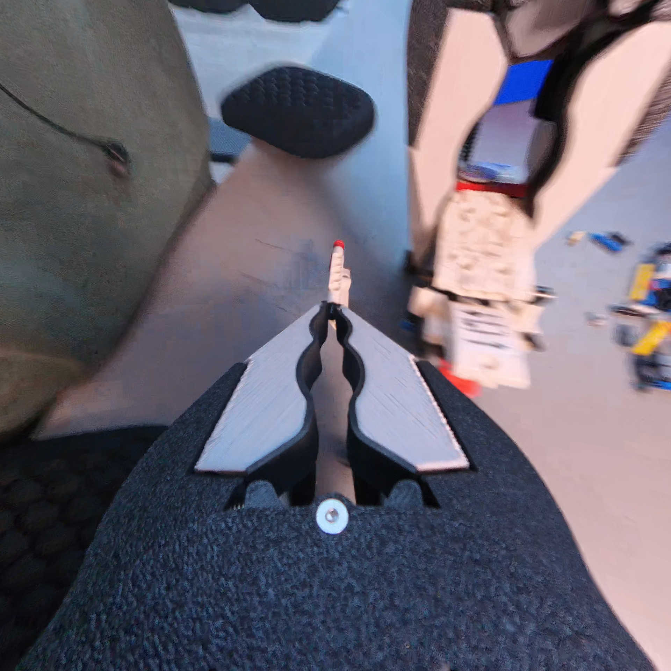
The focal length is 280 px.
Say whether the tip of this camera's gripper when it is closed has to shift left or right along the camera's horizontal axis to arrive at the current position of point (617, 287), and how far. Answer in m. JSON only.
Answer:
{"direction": "right", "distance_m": 0.216}

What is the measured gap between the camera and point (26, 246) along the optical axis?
16.3 centimetres

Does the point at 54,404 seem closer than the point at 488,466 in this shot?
No

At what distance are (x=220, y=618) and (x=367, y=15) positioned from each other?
2.341 feet

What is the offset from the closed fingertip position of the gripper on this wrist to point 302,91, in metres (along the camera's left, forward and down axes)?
(0.038, 0.173, -0.268)

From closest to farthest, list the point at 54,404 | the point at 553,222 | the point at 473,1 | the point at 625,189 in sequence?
the point at 473,1
the point at 553,222
the point at 54,404
the point at 625,189

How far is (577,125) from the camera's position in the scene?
10.7 centimetres

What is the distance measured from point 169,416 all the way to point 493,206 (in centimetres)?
22.4

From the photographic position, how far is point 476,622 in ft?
0.132

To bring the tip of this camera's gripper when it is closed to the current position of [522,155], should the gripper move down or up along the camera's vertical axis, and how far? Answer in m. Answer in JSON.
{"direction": "up", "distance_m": 0.173}

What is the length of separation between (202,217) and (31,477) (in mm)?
222

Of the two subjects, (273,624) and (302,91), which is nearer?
(273,624)

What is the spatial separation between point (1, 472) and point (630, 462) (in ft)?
1.151

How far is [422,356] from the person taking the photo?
0.195 metres

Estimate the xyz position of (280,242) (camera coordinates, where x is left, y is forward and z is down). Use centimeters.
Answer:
(4.8, 24.8, -8.2)

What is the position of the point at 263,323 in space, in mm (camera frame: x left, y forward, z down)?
(54, 212, -9)

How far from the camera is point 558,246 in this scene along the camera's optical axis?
0.237 metres

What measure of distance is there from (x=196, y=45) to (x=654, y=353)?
2301 mm

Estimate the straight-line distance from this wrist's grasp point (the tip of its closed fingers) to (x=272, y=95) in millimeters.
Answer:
320

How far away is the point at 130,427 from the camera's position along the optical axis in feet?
0.565

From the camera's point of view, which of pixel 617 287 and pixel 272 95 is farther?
pixel 272 95

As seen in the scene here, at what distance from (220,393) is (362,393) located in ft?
0.138

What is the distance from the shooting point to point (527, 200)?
0.448ft

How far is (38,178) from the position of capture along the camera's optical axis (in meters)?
0.169

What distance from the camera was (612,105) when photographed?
10.2cm

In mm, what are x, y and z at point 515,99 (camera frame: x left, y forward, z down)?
(-214, 335, -280)

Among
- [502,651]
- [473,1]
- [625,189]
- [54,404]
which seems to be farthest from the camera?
[625,189]
